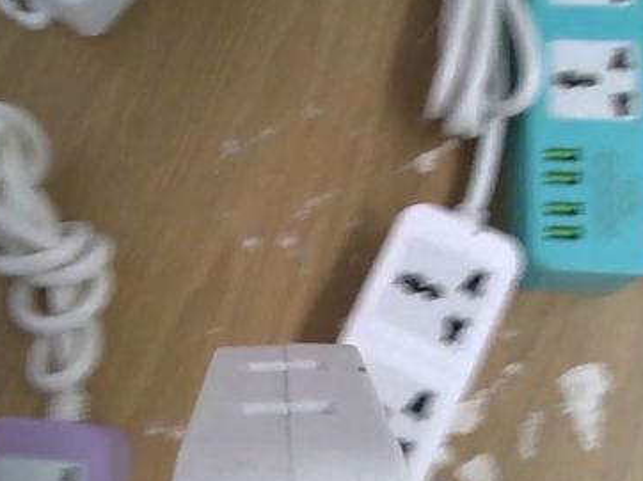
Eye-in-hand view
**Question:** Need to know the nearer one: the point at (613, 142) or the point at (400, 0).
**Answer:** point at (613, 142)

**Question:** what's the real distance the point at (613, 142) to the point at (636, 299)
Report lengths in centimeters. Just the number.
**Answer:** 6.4

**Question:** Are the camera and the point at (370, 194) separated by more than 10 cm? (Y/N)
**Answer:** Y

